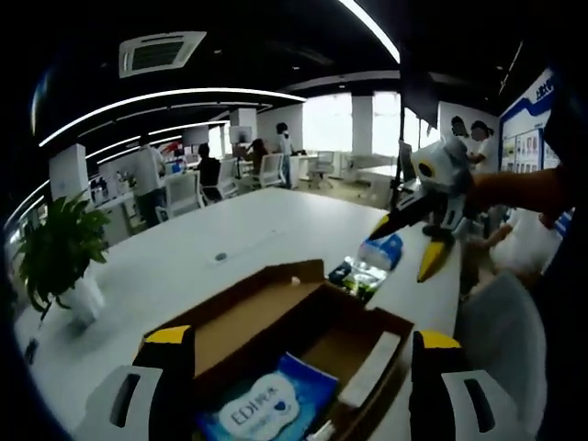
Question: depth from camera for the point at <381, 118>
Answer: Looks like 3.645 meters.

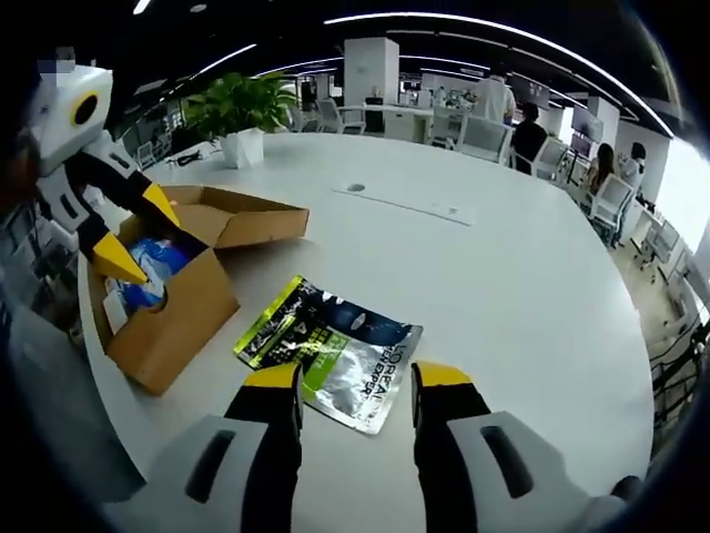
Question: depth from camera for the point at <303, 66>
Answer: Looks like 4.757 meters.

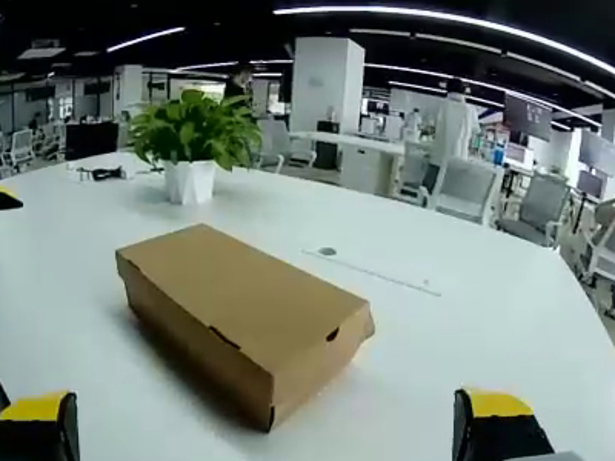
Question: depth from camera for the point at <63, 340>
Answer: Looks like 0.319 meters.

